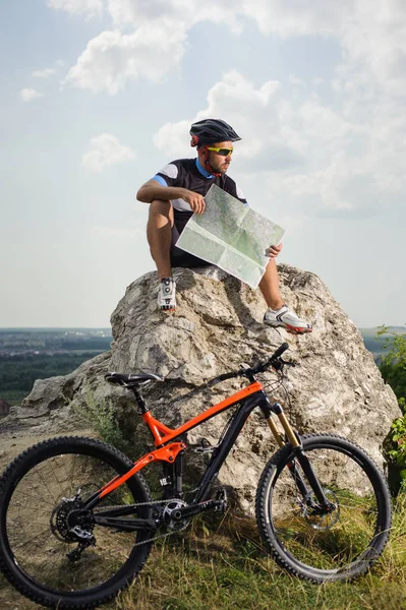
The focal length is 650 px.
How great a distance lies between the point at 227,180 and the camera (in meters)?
6.15

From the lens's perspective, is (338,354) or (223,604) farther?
(338,354)

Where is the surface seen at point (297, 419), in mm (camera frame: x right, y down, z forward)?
(815, 986, 5602)

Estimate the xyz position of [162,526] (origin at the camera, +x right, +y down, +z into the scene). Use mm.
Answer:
(-311, 1693, 4973)

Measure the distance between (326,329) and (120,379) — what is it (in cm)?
260

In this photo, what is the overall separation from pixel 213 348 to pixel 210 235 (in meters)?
0.98

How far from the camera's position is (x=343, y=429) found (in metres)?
5.85

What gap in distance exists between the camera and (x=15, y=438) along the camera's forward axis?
6.65 meters

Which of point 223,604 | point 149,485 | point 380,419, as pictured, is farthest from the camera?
point 380,419

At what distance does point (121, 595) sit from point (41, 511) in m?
0.78

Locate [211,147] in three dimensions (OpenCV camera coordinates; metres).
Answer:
(0.07, -1.40, 5.80)

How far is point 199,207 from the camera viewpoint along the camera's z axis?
5.43m

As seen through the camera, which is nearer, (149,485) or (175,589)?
(175,589)

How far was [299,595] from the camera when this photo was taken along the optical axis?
435cm

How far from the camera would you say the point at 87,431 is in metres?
6.08

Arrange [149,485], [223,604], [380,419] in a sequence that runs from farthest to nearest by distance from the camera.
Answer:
[380,419], [149,485], [223,604]

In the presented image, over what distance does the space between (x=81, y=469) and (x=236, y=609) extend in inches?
55.6

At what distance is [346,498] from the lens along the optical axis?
211 inches

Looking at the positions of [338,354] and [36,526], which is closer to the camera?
[36,526]

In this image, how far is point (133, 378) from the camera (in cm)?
441

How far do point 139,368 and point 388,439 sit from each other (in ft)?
8.81

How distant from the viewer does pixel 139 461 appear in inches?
174

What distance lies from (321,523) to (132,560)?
1.45 m
